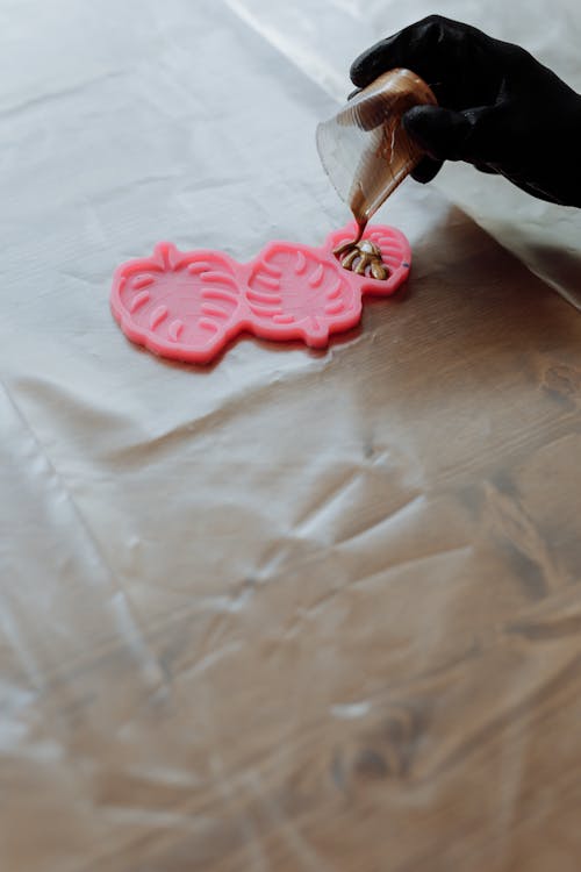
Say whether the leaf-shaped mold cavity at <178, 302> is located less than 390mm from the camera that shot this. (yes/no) no
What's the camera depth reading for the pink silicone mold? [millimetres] 760mm
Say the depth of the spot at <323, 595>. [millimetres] 646mm
